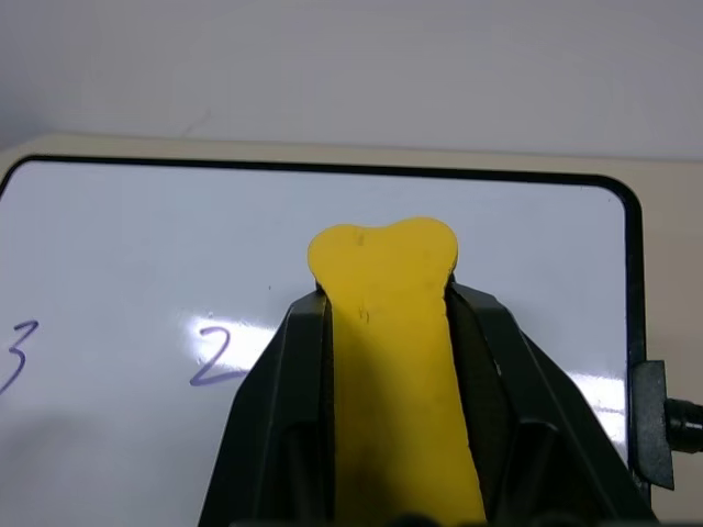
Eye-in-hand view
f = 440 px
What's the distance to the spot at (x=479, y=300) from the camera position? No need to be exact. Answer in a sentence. As far as I can tell, the spot at (x=479, y=300) is 0.09 metres from the camera.
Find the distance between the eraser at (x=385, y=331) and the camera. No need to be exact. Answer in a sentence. Measured from the camera, the eraser at (x=385, y=331) is 0.09 metres away.
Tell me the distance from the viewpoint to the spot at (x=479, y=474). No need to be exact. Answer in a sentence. Along the camera's viewing axis, the spot at (x=479, y=474) is 0.08 metres out.
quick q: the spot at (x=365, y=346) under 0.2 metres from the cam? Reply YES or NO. YES.
